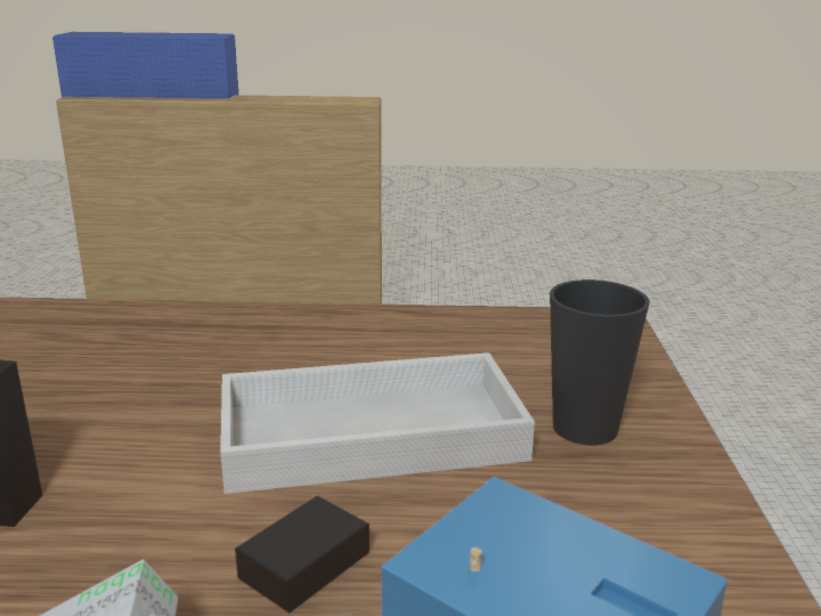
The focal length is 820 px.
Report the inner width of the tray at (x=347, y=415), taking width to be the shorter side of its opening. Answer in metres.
Approx. 0.098 metres.
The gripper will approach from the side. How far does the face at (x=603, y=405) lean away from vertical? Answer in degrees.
Approx. 6°.
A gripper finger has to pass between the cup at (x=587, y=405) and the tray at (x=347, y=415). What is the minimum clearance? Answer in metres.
Approx. 0.027 metres.
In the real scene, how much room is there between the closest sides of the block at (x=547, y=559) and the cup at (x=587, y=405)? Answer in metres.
Approx. 0.163 metres.
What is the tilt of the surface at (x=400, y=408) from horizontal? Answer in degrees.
Approx. 0°.
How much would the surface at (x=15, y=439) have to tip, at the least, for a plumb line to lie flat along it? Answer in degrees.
Approx. 0°.
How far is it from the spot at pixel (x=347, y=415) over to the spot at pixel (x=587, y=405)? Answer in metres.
Approx. 0.178 metres.
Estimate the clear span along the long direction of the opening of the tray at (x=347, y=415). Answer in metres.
Approx. 0.199 metres.
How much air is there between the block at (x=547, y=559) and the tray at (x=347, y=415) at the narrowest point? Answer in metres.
Approx. 0.118 metres.
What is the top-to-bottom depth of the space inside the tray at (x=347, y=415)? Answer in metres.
Approx. 0.026 metres.
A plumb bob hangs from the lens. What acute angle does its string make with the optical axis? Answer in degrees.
Approx. 67°.
